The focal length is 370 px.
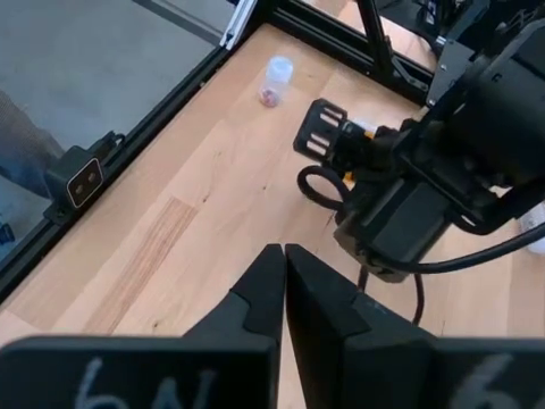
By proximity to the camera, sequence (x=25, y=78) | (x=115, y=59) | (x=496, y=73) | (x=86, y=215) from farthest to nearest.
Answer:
(x=115, y=59) → (x=25, y=78) → (x=86, y=215) → (x=496, y=73)

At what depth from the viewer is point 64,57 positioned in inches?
59.55

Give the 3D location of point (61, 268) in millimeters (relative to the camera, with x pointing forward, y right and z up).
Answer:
(339, -203, -62)

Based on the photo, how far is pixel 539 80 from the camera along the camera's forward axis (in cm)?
19.7

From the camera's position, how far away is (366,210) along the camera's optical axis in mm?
266

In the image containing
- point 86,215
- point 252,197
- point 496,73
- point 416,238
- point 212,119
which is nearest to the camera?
point 496,73

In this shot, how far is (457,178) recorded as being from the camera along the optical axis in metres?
0.242

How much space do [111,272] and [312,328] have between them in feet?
1.053

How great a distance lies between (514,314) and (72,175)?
1.710 feet

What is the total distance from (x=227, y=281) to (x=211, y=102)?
0.819 ft

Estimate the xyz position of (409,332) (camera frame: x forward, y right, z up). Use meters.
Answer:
(0.063, 0.023, -0.021)

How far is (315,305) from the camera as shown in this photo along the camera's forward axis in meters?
0.077

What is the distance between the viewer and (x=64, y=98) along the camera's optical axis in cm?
140.8

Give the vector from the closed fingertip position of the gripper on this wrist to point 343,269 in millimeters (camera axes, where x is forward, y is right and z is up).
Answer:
(315, 77, -56)

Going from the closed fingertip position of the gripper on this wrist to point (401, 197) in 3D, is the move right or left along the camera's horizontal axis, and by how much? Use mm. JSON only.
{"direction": "right", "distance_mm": 84}

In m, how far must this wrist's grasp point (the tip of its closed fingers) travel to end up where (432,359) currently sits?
0.072

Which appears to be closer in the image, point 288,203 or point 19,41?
point 288,203

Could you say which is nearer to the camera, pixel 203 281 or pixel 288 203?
pixel 203 281

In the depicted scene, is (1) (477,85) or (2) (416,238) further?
(2) (416,238)

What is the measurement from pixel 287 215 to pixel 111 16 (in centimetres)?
176.6

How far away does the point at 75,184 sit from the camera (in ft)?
1.106

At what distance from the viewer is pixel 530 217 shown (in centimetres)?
53.1

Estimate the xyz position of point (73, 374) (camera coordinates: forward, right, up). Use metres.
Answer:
(0.033, -0.019, -0.016)

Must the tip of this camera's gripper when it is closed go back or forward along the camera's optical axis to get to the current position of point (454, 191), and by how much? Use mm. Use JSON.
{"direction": "forward", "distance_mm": 133}

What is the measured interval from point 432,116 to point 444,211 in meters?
0.063

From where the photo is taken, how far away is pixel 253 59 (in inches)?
22.09

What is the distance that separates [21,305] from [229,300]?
0.334 meters
